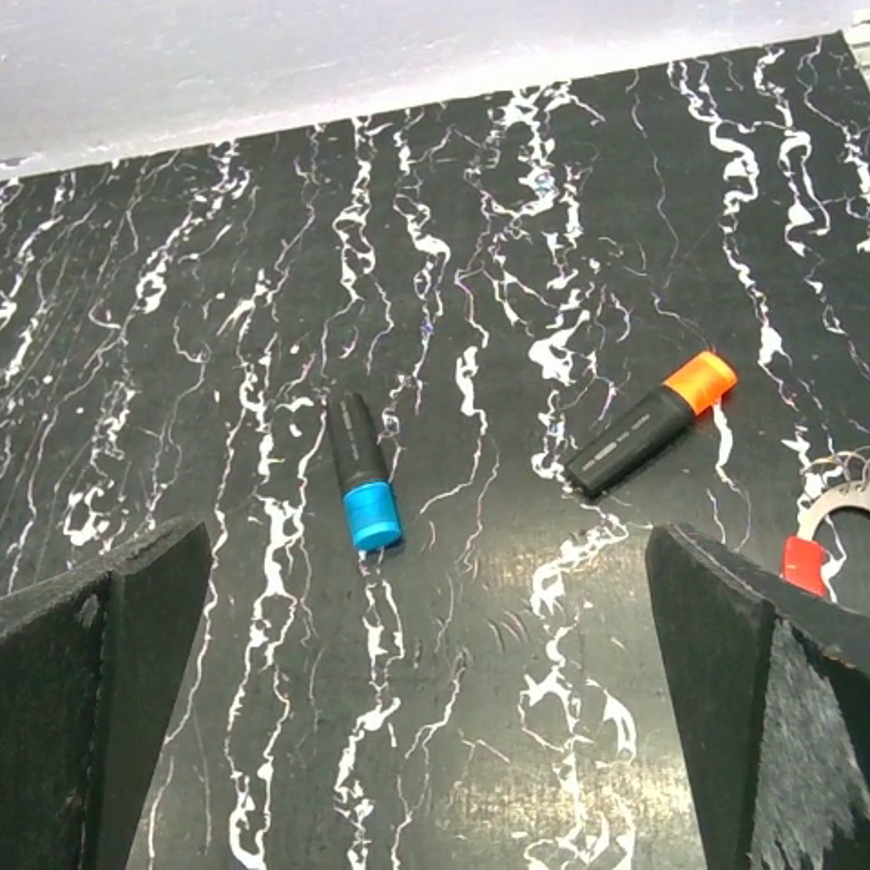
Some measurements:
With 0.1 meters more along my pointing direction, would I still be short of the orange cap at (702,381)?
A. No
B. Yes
B
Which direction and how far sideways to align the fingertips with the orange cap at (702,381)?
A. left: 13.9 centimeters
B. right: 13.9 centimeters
B
